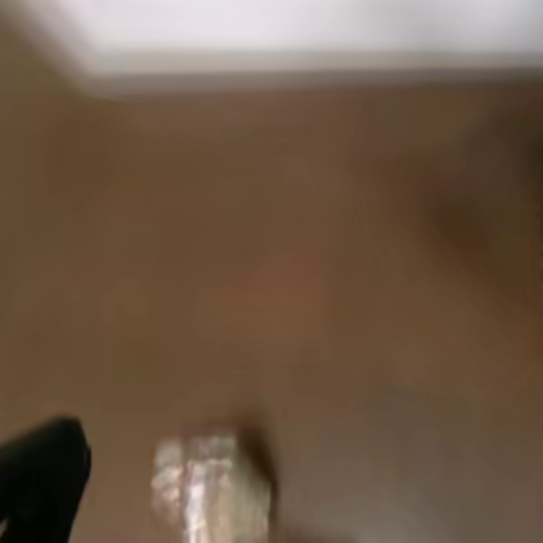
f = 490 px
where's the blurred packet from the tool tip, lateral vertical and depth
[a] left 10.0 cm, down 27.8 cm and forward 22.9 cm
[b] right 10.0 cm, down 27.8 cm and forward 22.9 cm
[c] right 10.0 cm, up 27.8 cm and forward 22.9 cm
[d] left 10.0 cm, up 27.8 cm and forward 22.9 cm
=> a
